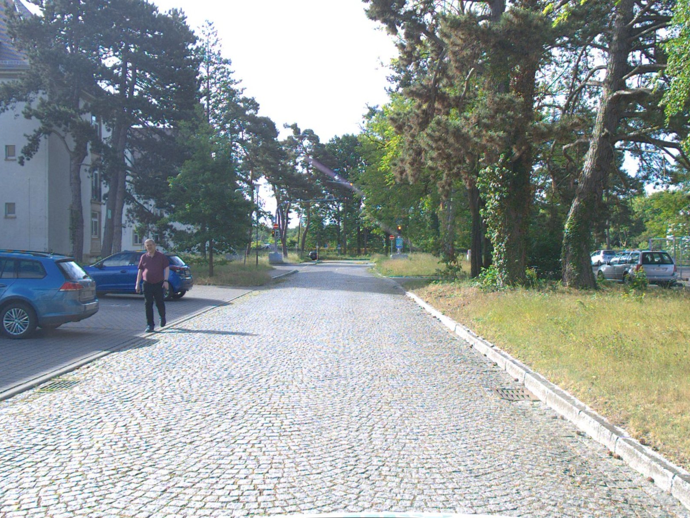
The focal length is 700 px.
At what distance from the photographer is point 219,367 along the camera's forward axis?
30.6ft

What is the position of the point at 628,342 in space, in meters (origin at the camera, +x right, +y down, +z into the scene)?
(3.63, 1.03, 8.85)

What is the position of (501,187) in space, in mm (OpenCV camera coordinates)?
(4333, -1882, 19192)

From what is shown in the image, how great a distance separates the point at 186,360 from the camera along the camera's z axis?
32.7 feet

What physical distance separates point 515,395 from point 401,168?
15698 mm

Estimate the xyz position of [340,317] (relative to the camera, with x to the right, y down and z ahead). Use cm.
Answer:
(-9, 127, 1587)

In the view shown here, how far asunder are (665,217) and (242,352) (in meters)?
58.5

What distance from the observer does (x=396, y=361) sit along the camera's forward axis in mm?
9795

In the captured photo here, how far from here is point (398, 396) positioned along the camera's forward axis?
7435mm

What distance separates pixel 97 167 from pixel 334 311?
34439 millimetres

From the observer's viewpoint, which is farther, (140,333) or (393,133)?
(393,133)

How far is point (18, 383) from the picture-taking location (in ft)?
28.4

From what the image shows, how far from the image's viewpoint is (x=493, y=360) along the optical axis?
404 inches

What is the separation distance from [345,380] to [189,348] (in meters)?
3.82

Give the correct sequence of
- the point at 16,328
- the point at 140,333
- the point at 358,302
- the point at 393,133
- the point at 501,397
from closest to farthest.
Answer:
the point at 501,397 → the point at 16,328 → the point at 140,333 → the point at 358,302 → the point at 393,133

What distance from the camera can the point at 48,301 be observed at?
12.5 meters

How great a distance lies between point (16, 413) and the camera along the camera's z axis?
6979 mm

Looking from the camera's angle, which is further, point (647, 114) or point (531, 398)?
point (647, 114)

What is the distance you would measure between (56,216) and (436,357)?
4061cm

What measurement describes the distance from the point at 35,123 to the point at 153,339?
3626 cm

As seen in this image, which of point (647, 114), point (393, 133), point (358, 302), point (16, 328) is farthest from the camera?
point (393, 133)

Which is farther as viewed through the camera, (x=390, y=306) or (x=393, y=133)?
(x=393, y=133)

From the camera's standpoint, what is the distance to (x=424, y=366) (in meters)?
9.41
